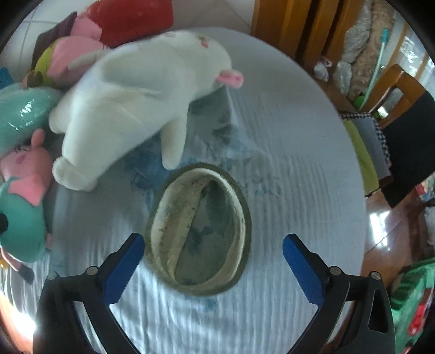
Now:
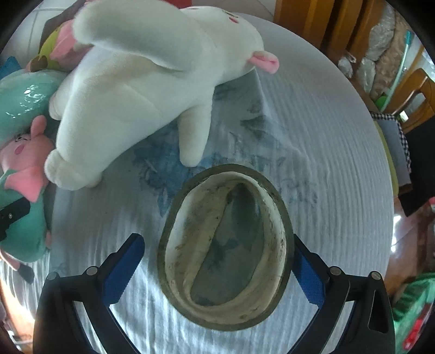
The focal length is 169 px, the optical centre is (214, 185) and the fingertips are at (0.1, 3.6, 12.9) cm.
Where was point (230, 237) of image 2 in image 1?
[206, 225]
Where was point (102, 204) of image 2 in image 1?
[98, 206]
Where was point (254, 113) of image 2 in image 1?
[224, 123]
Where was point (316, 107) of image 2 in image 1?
[281, 113]
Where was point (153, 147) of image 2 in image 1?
[141, 157]
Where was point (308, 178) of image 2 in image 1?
[271, 174]
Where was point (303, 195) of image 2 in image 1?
[267, 188]
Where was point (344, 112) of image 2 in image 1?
[310, 116]
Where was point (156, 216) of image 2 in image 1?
[144, 212]
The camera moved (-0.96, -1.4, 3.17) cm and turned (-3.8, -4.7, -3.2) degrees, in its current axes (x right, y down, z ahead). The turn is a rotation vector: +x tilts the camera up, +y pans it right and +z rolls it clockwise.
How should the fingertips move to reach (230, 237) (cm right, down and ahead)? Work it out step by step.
In image 1: (206, 225)
Lens distortion: small
Without the rotation = (206, 225) rotated by (3.8, 4.7, 3.2) degrees = (218, 213)
Disparity in y = 213 - 237 = -24 px
Pixels from centre = 213 - 185 = 28 px
Depth = (focal length * move down - pixels from centre * move ahead) / disparity = (169 * (-1.4) - 28 * 3.17) / (-24) = (-236.6 - 88.76) / (-24) = -325.36 / (-24) = 13.6 cm
Right of the camera ~ 1.4 cm
Down from the camera ~ 4.3 cm
From the fingertips = (right, down, depth) - fingertips = (1.4, 4.3, 13.6) - (0.1, 3.6, 12.9) = (1.3, 0.7, 0.7) cm
Between the fingers? yes
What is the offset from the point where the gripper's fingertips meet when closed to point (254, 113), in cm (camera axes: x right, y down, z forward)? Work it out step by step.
In image 1: (224, 123)
Lens distortion: too large to triangulate
Depth ~ 16.7 cm
Right of the camera ~ 4.3 cm
Down from the camera ~ -7.8 cm
From the fingertips = (right, down, depth) - fingertips = (4.3, -7.8, 16.7) - (0.1, 3.6, 12.9) = (4.2, -11.4, 3.8) cm
Between the fingers? no
